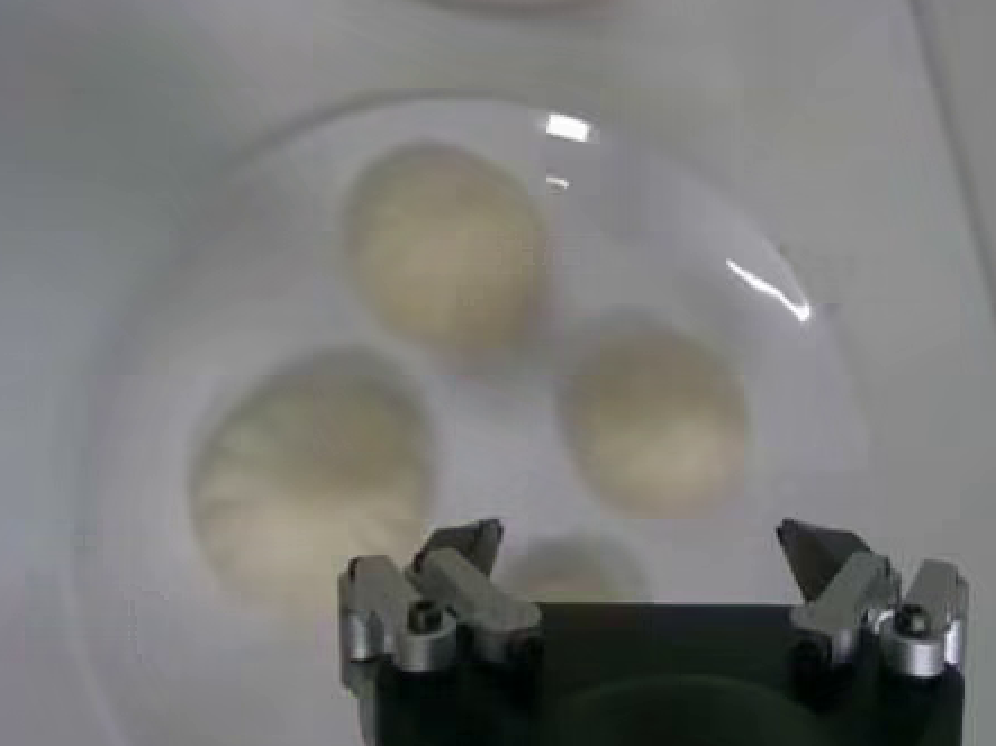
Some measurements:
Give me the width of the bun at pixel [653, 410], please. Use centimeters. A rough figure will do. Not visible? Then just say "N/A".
About 8 cm
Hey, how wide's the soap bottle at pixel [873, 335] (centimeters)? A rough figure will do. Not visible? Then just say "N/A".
N/A
